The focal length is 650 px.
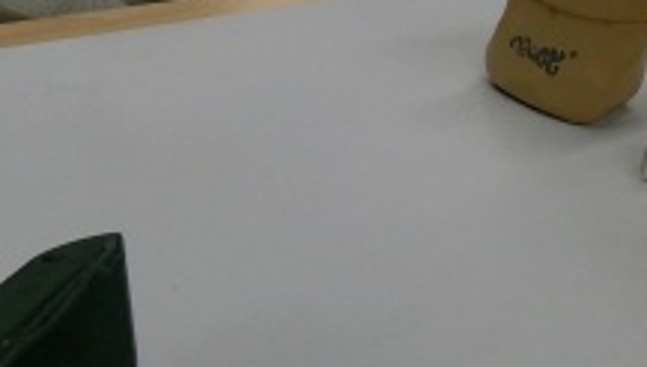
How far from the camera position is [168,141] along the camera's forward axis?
321 mm

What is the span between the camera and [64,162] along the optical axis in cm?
30.4

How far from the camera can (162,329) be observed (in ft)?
0.725

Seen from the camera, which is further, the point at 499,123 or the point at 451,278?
the point at 499,123

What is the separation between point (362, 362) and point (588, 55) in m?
0.202

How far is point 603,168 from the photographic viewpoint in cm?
30.9

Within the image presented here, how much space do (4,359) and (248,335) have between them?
0.525ft

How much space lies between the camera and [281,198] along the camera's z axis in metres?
0.284

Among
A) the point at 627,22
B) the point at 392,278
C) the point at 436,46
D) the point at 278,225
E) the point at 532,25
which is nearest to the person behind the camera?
the point at 392,278

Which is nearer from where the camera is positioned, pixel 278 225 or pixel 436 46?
pixel 278 225

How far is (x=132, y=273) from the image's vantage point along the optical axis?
24.4 cm

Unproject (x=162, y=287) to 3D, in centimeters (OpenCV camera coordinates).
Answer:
(-5.9, 3.9, 23.7)

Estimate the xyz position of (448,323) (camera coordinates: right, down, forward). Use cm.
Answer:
(4.5, 5.0, 22.5)

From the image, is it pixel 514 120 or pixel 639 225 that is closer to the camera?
pixel 639 225

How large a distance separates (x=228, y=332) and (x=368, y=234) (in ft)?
0.244

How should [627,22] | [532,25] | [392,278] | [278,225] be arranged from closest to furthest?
[392,278] < [278,225] < [627,22] < [532,25]

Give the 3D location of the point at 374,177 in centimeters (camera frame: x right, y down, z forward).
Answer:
(2.4, -0.2, 29.9)

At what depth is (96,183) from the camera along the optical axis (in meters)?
0.290

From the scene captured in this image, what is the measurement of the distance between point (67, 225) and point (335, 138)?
13.2 cm

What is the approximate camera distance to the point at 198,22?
1.448 feet

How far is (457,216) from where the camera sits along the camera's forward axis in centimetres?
27.6

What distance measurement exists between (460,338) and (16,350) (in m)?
0.177

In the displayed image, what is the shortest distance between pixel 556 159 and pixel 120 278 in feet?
0.881
